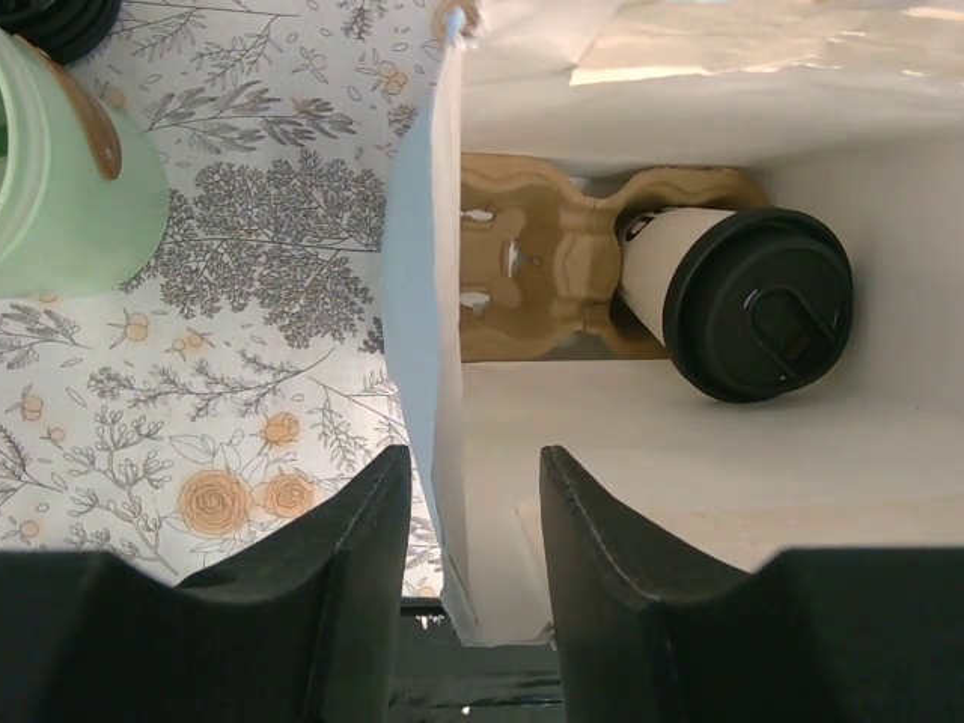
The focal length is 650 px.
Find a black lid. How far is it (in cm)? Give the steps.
Location: (758, 309)
Endpoints: (757, 210), (757, 399)
Size in pixels = 399 - 210 = 189 px
Physical size: about 8.2 cm
Depth = focal length * physical size / size in pixels = 650 * 8.2 / 189 = 28.2 cm
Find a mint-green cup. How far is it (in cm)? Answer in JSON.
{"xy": [65, 240], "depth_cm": 24.2}
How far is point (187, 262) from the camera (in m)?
0.349
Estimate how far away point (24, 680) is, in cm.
3.1
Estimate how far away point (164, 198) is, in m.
0.337
